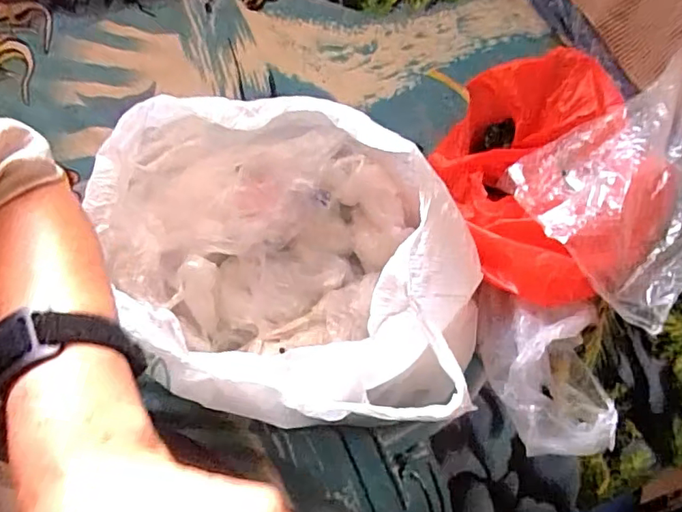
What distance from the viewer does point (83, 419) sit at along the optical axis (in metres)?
0.244

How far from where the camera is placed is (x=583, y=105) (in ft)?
1.972

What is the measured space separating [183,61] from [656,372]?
0.693m

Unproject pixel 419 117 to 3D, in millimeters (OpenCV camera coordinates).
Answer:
(109, -190, 738)

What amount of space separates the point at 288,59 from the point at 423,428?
1.707 ft

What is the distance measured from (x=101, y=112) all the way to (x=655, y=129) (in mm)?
649

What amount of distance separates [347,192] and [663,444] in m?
0.416

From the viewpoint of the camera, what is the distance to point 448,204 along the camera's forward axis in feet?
1.508

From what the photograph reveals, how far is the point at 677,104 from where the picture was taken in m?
0.539

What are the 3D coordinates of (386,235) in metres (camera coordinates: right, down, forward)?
(0.049, -0.022, 0.580)

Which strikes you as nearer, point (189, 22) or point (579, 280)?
point (579, 280)

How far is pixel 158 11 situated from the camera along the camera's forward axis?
0.793m

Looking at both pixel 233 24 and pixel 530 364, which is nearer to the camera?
pixel 530 364

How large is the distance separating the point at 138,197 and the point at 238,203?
9.5cm

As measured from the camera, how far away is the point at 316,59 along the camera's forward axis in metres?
0.761

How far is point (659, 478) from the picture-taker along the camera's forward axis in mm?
528

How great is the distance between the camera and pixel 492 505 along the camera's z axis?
1.676 ft

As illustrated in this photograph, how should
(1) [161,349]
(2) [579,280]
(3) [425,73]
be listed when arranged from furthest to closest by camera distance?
(3) [425,73] → (2) [579,280] → (1) [161,349]

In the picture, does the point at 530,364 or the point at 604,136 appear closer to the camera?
the point at 530,364

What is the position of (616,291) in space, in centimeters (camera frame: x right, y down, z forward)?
(25.9, 3.3, 49.1)

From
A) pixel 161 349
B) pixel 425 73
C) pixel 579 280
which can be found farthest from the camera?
pixel 425 73

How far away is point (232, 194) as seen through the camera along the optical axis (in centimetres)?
56.3

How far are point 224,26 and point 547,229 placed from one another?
53.5 cm
